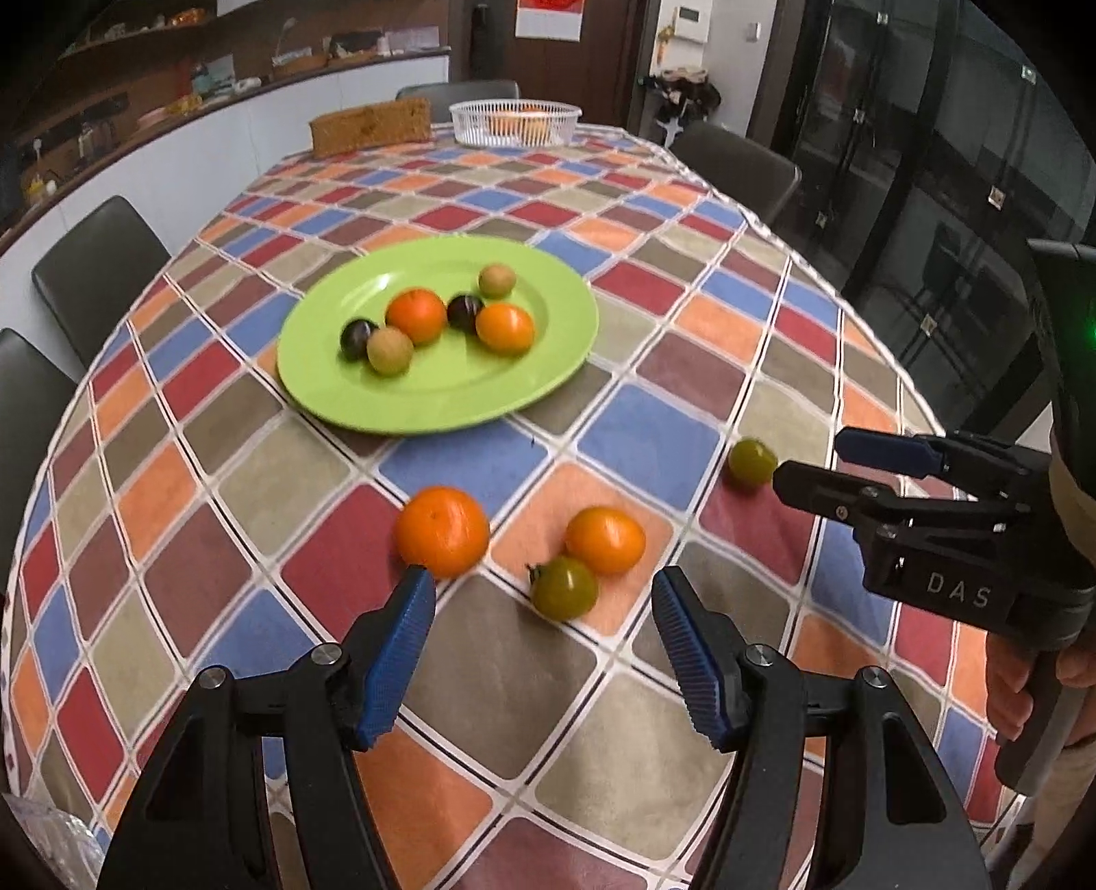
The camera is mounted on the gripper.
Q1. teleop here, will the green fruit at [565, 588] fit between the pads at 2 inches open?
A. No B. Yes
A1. B

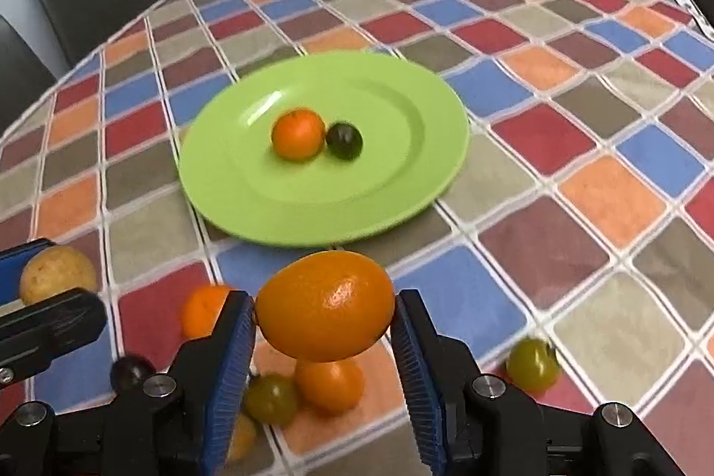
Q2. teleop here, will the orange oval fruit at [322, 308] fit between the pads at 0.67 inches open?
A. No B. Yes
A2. A

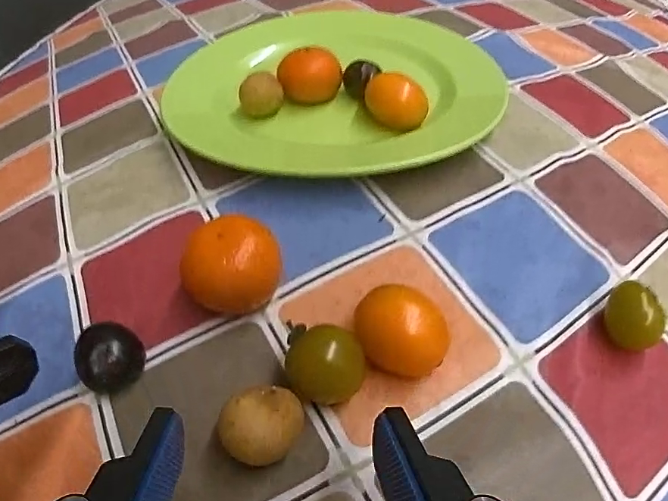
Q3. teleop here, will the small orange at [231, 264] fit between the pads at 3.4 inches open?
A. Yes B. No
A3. A

